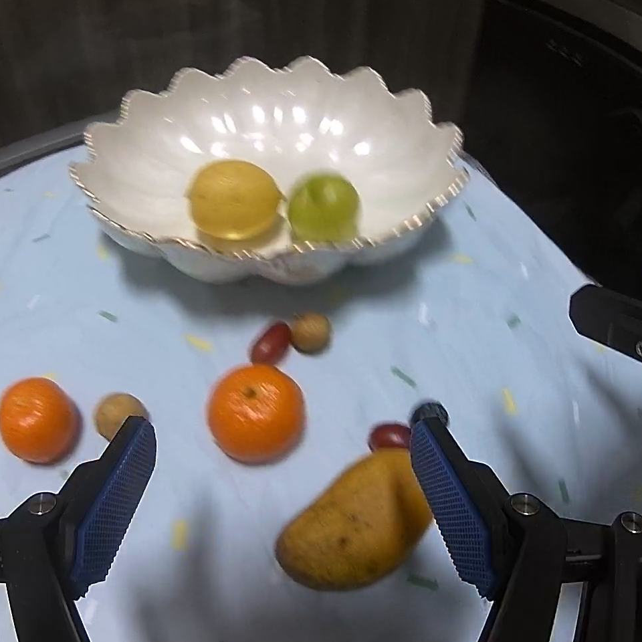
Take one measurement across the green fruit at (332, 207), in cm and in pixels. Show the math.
Actual size ≈ 4.6 cm
Endpoints: (285, 209), (360, 207)
Size in pixels = √((360 − 285)² + (209 − 207)²) = 75 px
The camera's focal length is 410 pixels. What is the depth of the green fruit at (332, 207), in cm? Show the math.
Depth = focal length × actual size ÷ size in pixels = 410 × 4.6 ÷ 75 = 25.1 cm
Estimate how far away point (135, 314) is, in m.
0.250
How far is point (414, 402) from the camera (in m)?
0.211
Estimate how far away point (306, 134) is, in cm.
36.2
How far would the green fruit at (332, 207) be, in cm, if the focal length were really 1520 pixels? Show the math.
Depth = focal length × actual size ÷ size in pixels = 1520 × 4.6 ÷ 75 = 93.2 cm
